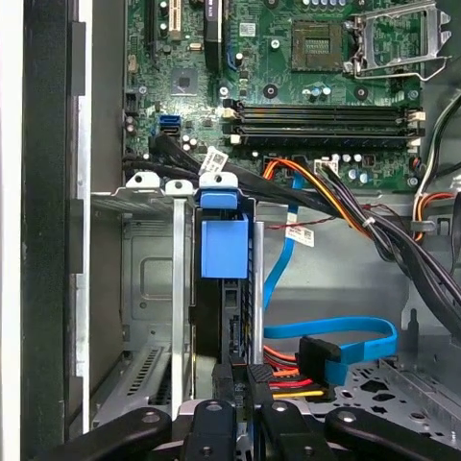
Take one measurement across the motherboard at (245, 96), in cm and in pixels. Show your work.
Real size ≈ 24.4 cm
Opposite edges: (126, 96), (420, 96)
Size in pixels = 420 − 126 = 294 px
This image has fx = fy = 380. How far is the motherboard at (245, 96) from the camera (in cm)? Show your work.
Distance from the camera = focal length × real size / size in pixels = 380 × 24.4 / 294 = 31.5 cm
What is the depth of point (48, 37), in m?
0.157
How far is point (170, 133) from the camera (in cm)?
31.2
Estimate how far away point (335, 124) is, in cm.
30.8
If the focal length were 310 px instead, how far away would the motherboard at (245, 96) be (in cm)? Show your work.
Distance from the camera = focal length × real size / size in pixels = 310 × 24.4 / 294 = 25.7 cm
